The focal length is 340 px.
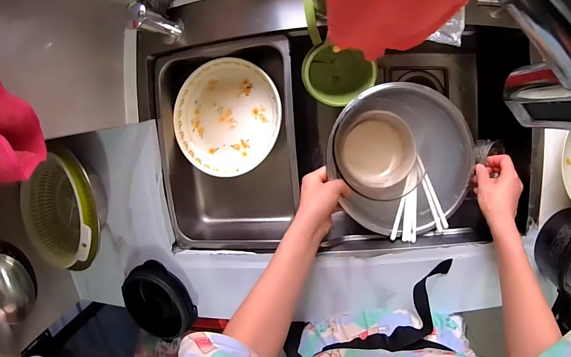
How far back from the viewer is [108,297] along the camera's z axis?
2.160 feet

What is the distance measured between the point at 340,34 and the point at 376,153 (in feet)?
1.383

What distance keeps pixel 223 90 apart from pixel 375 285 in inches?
17.11

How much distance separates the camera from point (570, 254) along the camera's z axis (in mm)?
353

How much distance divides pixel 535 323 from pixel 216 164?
1.896 feet

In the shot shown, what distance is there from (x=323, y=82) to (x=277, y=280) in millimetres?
353

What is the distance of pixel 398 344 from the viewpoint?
38.5 cm

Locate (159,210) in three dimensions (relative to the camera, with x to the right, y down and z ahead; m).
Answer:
(-0.233, 0.056, 0.585)

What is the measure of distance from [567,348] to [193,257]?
1.968 feet

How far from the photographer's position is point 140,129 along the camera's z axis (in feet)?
1.841

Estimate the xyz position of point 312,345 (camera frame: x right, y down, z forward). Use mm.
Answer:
(31, 248, 456)

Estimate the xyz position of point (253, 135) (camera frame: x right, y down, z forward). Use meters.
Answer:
(-0.058, -0.077, 0.603)

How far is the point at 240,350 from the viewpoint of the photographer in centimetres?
35.5

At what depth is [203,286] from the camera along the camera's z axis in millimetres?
591

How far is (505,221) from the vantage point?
1.376 feet

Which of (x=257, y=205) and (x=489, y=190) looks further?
(x=257, y=205)

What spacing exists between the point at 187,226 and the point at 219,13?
0.394 meters

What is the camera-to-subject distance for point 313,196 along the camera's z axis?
0.512 metres

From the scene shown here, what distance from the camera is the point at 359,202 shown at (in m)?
0.556
